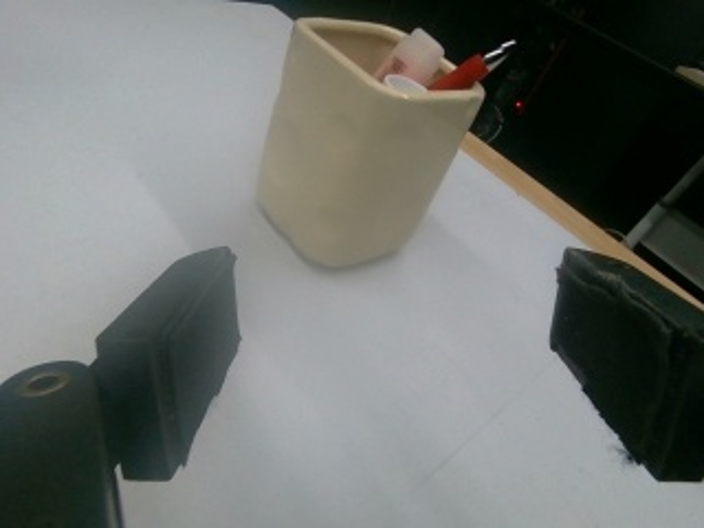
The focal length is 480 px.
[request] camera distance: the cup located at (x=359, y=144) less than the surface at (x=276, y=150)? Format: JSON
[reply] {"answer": true}
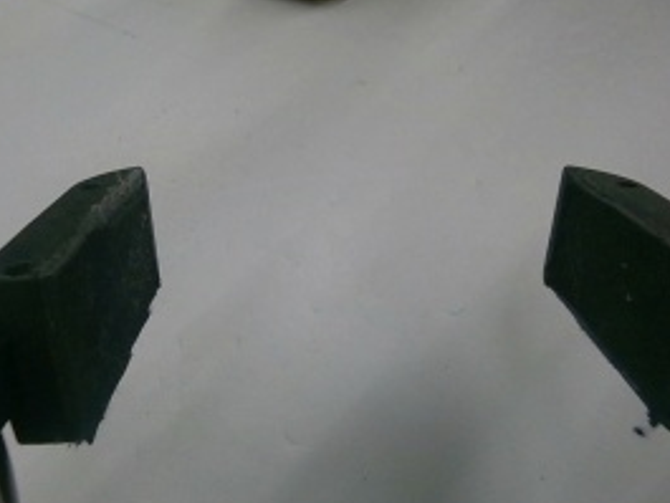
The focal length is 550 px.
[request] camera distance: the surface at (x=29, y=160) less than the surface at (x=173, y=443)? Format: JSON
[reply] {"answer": false}
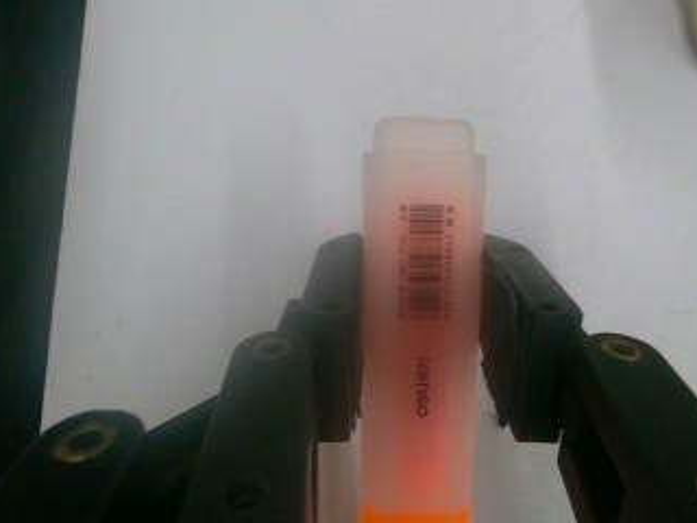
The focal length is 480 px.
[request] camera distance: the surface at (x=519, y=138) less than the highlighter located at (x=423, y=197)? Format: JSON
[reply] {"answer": false}
